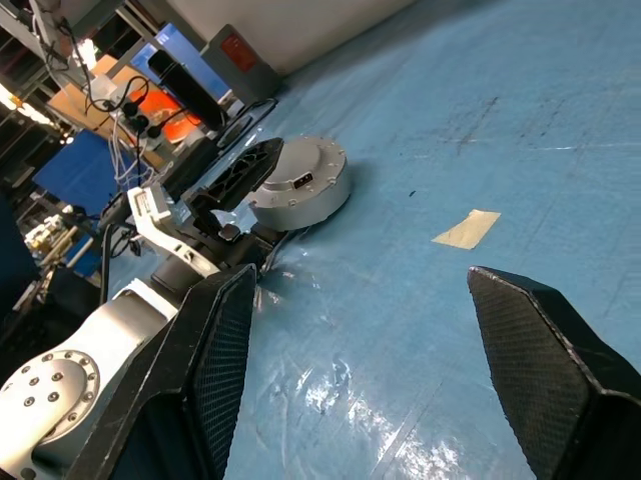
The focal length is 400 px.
Q1. which of the spot at (590, 95) and the spot at (60, 54) does the camera see from farther away
Answer in JSON.
A1. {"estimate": "spot at (60, 54)"}

Q2. which of the spot at (444, 453) and the spot at (236, 93) does the camera see from farther away
Answer in JSON.
A2. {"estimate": "spot at (236, 93)"}

Q3. which of the spot at (284, 308) and the spot at (224, 32) does the camera see from farther away
Answer in JSON.
A3. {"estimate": "spot at (224, 32)"}

Q4. Give me the depth of the spot at (565, 284). Measure in centimetres. Answer in JSON.
A4. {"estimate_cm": 15.3}

Q5. Can you estimate how far the spot at (590, 95) is from the spot at (224, 32), in centimetres? Answer in JSON.
A5. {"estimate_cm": 75.4}

Q6. how far is it the spot at (444, 453) to the spot at (236, 93)
Measure in centimetres. Answer in JSON.
A6. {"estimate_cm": 85.3}

Q7. Say how far the spot at (60, 54) is from the spot at (565, 284). Measure in centimetres. Answer in JSON.
A7. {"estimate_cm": 104.8}

